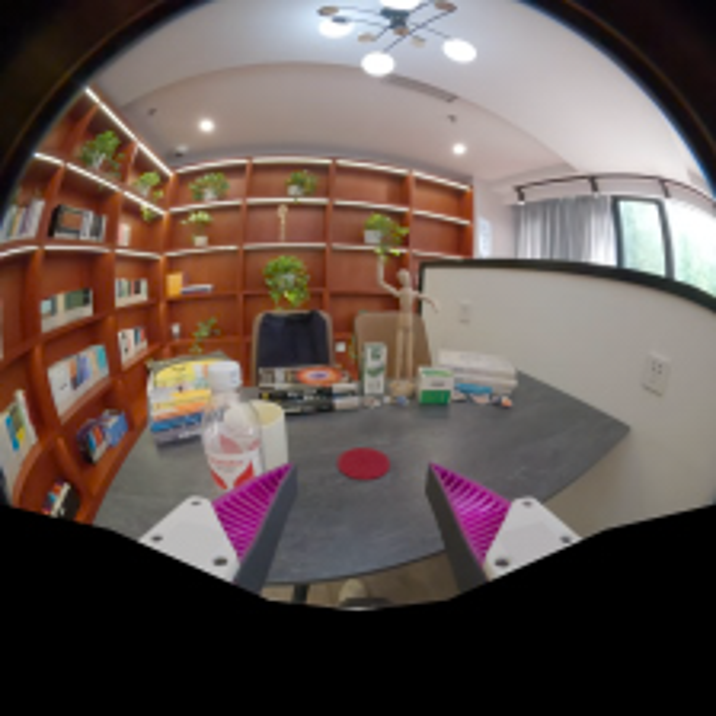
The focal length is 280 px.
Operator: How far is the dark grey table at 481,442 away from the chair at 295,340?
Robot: 92.6 centimetres
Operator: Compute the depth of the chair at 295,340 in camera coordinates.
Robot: 122.6 centimetres
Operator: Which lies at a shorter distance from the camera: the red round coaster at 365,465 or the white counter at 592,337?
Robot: the red round coaster
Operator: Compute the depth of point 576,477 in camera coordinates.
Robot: 34.8 centimetres
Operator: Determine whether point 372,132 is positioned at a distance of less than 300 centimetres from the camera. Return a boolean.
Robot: true
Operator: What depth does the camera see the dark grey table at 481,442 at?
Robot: 50.8 centimetres
